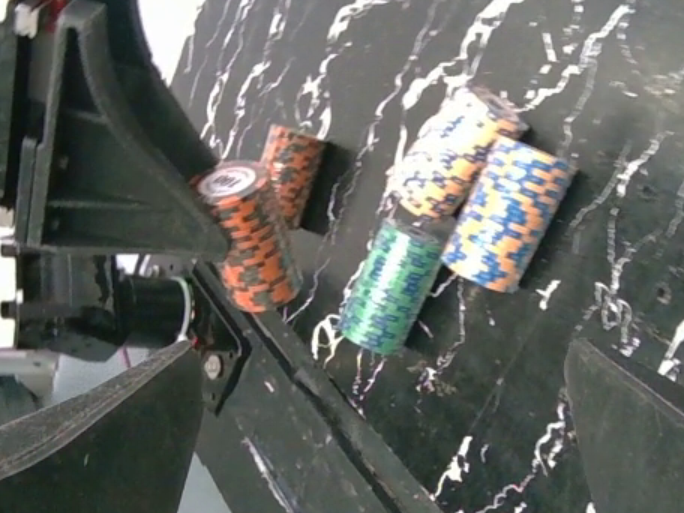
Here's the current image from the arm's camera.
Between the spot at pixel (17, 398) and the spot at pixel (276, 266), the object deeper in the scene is the spot at pixel (17, 398).
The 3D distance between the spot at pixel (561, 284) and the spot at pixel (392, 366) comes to 12.2 centimeters.
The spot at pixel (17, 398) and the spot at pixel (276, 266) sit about 68.0 centimeters from each other.
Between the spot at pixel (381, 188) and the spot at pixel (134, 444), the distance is 31.8 centimeters.
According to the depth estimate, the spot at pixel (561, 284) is 30.5 centimeters from the camera.
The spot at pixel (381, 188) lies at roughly 41.4 centimeters from the camera.
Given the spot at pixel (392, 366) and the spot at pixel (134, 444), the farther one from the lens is the spot at pixel (392, 366).
